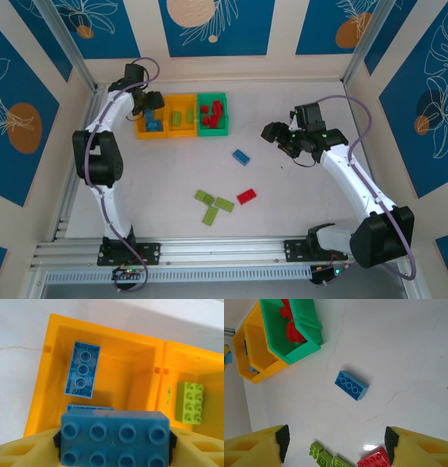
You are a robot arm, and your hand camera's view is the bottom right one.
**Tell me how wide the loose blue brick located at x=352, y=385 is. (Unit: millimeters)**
37

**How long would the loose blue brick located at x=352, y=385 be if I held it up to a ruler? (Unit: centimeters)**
6.7

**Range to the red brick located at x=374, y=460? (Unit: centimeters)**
25.5

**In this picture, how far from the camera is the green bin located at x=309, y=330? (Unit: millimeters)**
296

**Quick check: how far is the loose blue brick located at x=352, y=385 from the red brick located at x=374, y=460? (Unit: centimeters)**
14.7

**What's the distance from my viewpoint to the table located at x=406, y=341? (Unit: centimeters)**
22.3

